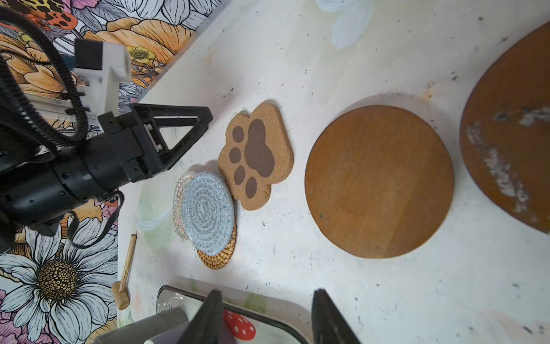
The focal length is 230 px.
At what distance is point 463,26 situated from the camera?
15.3 centimetres

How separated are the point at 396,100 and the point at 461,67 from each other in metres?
0.039

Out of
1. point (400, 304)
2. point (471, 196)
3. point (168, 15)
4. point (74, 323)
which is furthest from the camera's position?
point (74, 323)

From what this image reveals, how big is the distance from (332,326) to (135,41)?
56.3 cm

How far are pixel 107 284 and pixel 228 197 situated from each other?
664 millimetres

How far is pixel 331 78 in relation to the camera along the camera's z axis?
21.4 centimetres

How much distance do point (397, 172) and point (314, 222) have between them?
0.086 m

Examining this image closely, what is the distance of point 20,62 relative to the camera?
1.538ft

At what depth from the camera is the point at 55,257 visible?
23.36 inches

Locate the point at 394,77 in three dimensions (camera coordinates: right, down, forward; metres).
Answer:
(0.092, -0.068, 0.178)

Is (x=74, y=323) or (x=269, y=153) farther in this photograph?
(x=74, y=323)

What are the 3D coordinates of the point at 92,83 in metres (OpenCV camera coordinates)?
(-0.190, -0.086, 0.227)

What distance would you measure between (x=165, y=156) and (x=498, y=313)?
276mm

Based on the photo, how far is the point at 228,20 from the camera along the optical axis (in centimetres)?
33.1

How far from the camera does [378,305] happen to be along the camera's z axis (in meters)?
0.177

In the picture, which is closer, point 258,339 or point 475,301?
point 475,301

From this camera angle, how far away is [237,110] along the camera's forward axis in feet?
1.009

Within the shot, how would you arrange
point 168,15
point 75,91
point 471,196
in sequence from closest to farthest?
point 471,196, point 75,91, point 168,15

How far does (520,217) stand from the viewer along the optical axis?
12.3 cm

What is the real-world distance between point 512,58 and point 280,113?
6.94 inches

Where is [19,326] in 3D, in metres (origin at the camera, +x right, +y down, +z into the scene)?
(-0.638, 0.357, 0.528)

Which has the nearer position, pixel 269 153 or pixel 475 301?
pixel 475 301

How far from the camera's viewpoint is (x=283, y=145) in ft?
0.786
